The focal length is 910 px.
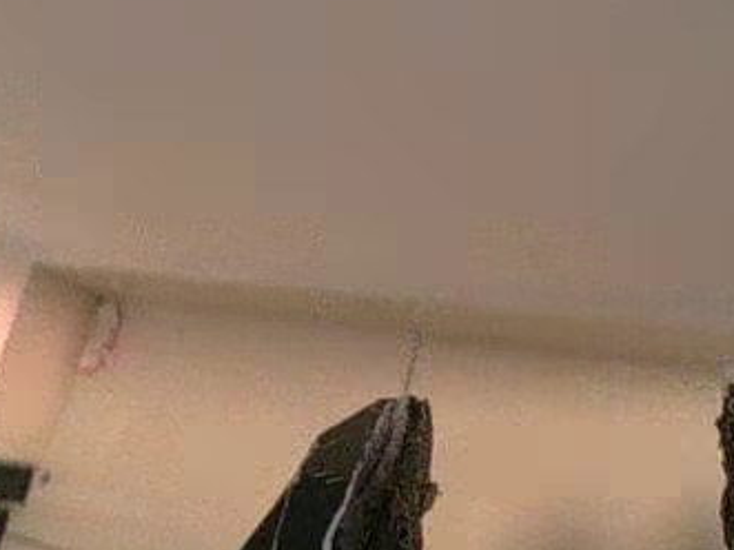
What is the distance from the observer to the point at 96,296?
100.3 centimetres

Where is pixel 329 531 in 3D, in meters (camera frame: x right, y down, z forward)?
(-0.003, 0.023, 0.080)

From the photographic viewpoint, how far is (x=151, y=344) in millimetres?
982

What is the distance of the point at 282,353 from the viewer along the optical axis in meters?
0.901

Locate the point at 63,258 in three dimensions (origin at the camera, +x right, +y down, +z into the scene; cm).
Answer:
(-30.6, -1.5, 95.7)

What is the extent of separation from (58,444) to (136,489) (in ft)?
0.353

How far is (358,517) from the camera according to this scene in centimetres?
8.3

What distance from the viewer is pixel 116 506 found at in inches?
35.18

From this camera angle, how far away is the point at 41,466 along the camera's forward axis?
92.6 centimetres

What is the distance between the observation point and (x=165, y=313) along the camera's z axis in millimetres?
995

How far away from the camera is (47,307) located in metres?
0.955

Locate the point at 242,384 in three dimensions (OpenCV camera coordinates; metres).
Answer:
(-0.122, 0.110, 0.910)

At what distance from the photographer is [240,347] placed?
929 mm
